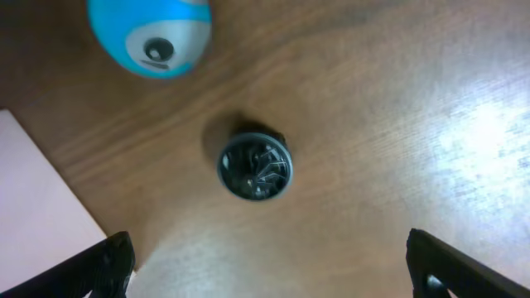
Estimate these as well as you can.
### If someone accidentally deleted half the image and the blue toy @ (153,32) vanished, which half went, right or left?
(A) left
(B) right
(A)

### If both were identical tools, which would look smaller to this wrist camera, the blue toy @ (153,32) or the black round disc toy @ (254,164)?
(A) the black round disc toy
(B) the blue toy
(A)

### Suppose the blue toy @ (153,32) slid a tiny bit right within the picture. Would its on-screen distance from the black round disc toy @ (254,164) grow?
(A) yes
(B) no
(B)

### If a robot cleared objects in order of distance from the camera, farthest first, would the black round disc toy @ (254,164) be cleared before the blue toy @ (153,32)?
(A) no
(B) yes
(B)

